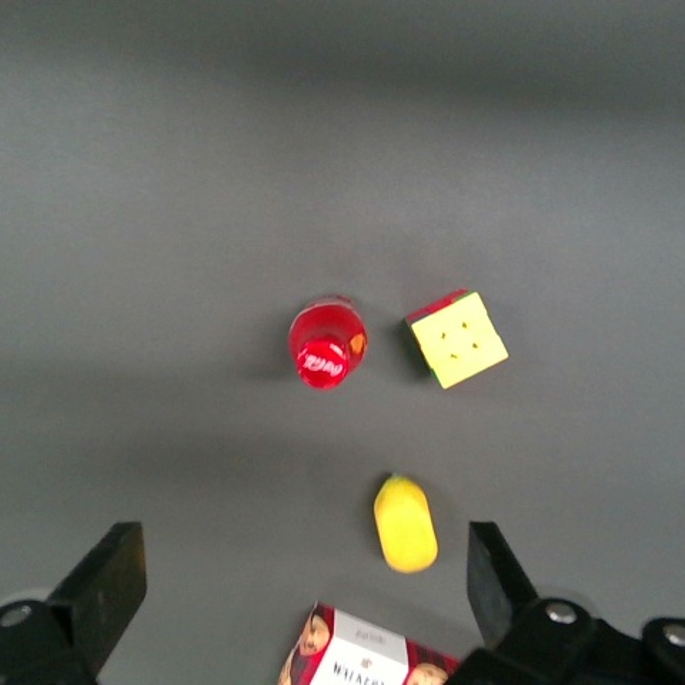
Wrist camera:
If the wrist camera rolled 180 degrees about its lens axis, on which side of the bottle seen at 326,338 would the puzzle cube seen at 453,328 appear, right or left? left
If the aim is to nudge the bottle seen at 326,338 so it ends up nearer the puzzle cube seen at 453,328, should the gripper contact the bottle seen at 326,338 on its left or right side from the camera's perspective? left
